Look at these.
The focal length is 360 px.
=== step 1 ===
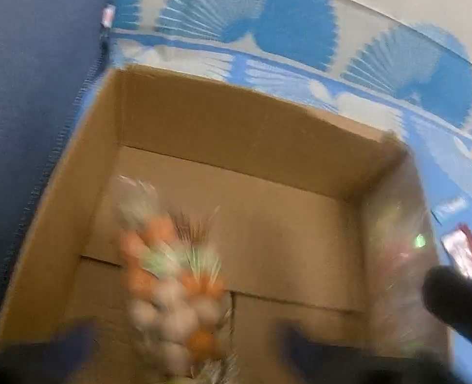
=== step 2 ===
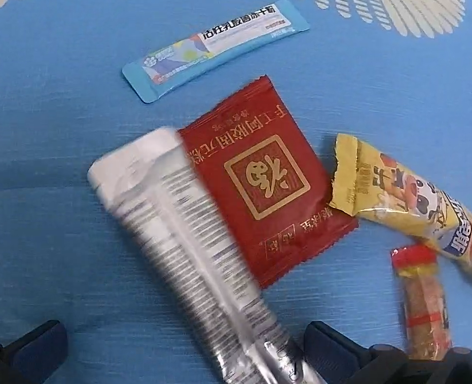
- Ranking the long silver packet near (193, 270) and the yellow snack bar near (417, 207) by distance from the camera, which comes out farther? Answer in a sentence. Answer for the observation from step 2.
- The yellow snack bar is deeper.
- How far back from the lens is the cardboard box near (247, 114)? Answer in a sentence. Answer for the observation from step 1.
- That's 322 millimetres.
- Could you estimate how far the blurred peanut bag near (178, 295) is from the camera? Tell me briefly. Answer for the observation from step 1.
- Around 136 millimetres.
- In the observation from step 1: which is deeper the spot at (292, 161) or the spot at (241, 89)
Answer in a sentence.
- The spot at (292, 161) is farther.
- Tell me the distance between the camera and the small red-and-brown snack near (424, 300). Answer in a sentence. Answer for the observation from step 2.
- The depth is 155 millimetres.
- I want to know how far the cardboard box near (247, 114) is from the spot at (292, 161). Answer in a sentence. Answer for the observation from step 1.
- I get 70 millimetres.
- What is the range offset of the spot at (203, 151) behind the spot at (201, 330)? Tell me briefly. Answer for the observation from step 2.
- By about 24 millimetres.
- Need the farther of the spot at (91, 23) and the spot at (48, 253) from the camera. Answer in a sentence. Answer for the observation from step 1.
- The spot at (91, 23) is further.
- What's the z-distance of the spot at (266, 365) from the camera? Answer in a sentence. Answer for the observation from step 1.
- That's 267 millimetres.
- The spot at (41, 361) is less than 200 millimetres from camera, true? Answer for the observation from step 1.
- yes
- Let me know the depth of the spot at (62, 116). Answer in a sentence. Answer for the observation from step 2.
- The camera is 150 millimetres from the spot at (62, 116).
